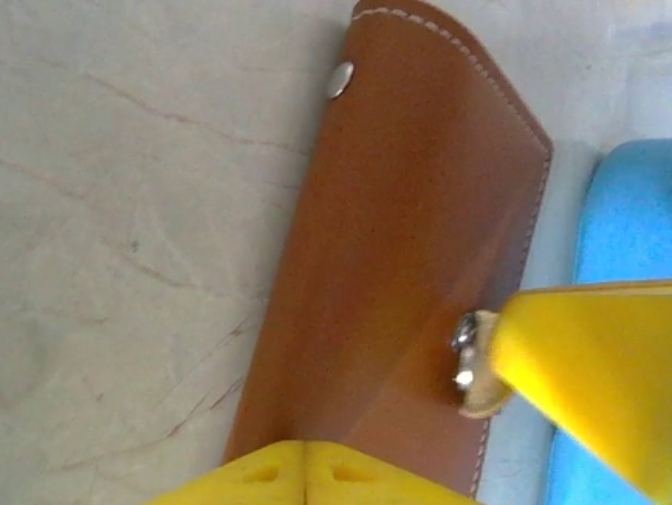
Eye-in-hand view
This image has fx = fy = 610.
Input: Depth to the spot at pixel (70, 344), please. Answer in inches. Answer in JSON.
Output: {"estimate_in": 3.1}
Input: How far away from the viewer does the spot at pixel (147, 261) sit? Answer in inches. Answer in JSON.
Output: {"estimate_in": 3.4}
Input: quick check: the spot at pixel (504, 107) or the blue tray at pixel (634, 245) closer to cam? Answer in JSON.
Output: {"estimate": "spot at pixel (504, 107)"}
